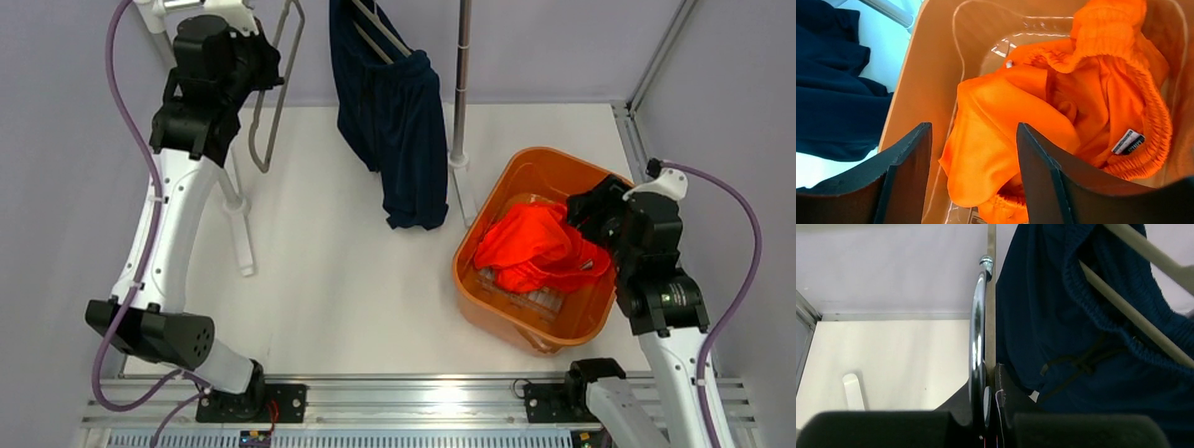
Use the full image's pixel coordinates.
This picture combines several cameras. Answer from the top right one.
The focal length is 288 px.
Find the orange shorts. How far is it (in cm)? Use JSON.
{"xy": [1069, 96], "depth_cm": 34.5}
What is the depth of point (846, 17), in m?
0.634
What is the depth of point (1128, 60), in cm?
21.5
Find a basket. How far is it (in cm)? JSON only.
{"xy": [930, 44], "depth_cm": 33.9}
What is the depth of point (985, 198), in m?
0.283
